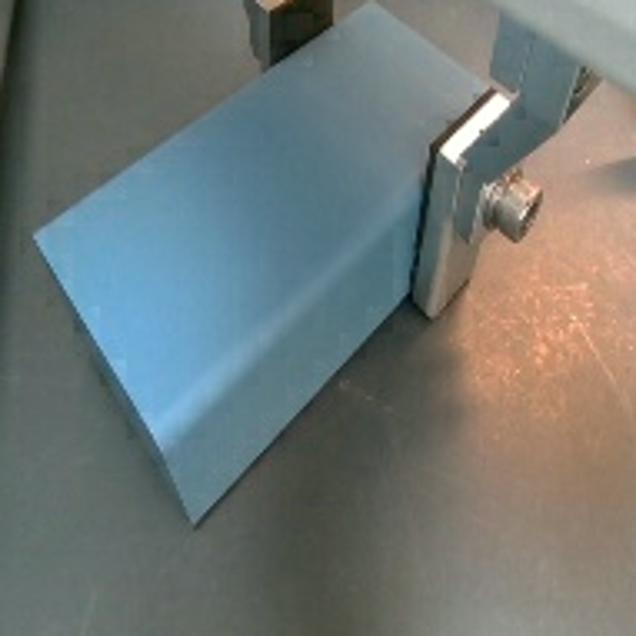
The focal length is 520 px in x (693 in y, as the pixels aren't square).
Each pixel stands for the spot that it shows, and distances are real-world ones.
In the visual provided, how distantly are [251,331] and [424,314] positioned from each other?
2.04 inches

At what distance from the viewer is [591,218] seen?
0.501ft

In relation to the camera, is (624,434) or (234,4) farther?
(234,4)

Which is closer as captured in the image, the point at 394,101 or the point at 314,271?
the point at 314,271

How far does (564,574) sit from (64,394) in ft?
0.382

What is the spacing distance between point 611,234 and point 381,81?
0.247 ft

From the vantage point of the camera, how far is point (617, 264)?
14.4 centimetres

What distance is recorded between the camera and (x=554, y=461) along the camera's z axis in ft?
0.388

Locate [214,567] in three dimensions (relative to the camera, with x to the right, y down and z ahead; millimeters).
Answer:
(-21, 39, 108)

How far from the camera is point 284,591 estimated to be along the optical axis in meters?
0.106

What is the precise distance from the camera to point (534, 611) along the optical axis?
104 millimetres

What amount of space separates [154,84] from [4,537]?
11.9 cm

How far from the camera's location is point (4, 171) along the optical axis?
0.160 metres

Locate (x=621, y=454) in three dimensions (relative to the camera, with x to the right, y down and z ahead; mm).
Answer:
(70, 24, 119)

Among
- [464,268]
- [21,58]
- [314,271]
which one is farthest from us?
[21,58]

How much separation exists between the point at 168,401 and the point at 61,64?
134 mm

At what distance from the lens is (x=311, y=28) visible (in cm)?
15.3

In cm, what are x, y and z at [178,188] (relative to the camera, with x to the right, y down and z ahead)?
(-3.3, -2.3, 12.3)

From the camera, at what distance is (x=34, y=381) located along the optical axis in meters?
0.127

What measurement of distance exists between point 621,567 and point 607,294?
0.057 metres

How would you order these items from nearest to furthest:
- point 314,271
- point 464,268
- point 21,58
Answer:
point 314,271, point 464,268, point 21,58

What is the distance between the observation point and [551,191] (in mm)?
157

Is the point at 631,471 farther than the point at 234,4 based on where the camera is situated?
No
